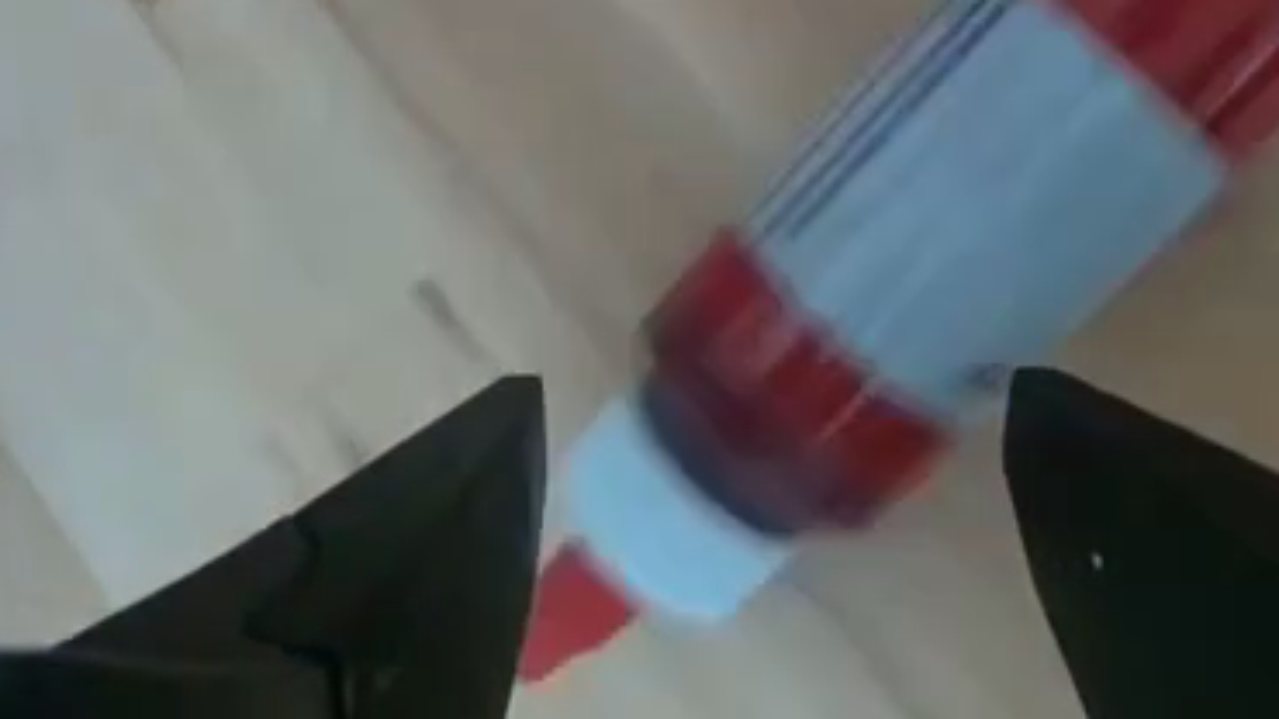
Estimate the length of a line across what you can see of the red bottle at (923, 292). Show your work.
Physical size ≈ 3.1 cm
Endpoints: (793, 168), (1003, 368)
Size in the image = √((1003 - 793)² + (368 - 168)²) = 290 px
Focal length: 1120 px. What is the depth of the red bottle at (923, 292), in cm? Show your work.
Distance from the camera = focal length × physical size / size in the image = 1120 × 3.1 / 290 = 12.0 cm
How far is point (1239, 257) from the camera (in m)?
0.13
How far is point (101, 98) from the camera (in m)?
0.19
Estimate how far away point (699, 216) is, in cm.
15.4
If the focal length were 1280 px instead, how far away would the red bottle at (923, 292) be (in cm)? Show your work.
Distance from the camera = focal length × physical size / size in the image = 1280 × 3.1 / 290 = 13.7 cm
